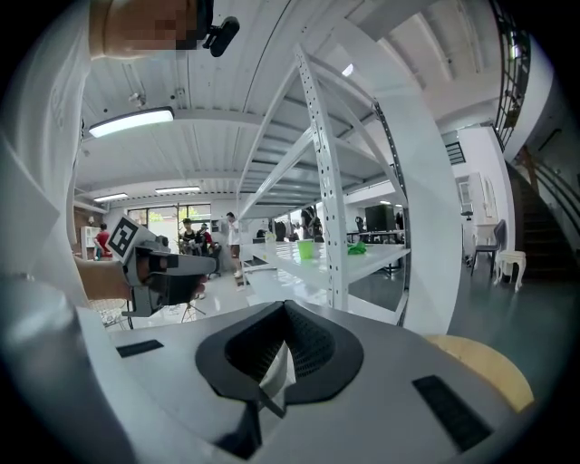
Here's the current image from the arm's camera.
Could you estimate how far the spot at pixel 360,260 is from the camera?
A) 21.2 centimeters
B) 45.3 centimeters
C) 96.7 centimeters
B
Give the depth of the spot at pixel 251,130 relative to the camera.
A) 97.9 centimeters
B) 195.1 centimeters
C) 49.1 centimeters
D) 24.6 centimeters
B
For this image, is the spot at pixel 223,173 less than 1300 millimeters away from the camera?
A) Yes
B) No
B
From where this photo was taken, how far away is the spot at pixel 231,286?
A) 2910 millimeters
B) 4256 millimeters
A
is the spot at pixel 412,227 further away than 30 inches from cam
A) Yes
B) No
B
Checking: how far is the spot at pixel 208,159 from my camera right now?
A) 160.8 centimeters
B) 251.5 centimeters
B
